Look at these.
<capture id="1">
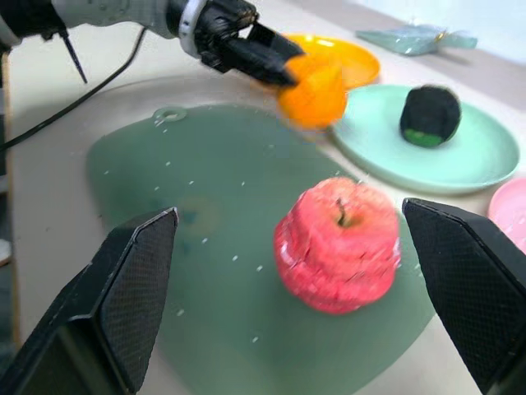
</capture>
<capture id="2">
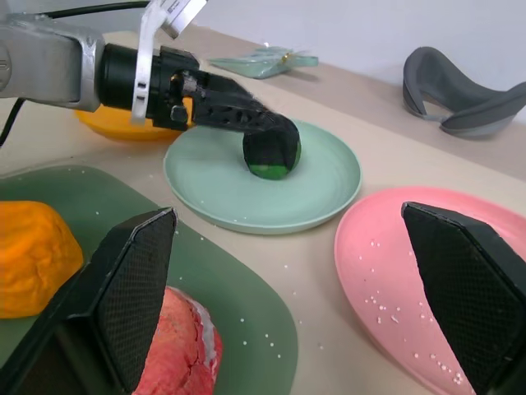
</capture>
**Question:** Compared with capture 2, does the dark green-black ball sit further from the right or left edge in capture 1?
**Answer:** left

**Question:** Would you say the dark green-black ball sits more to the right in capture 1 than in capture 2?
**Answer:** yes

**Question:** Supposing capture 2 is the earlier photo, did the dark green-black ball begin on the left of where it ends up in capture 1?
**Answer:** yes

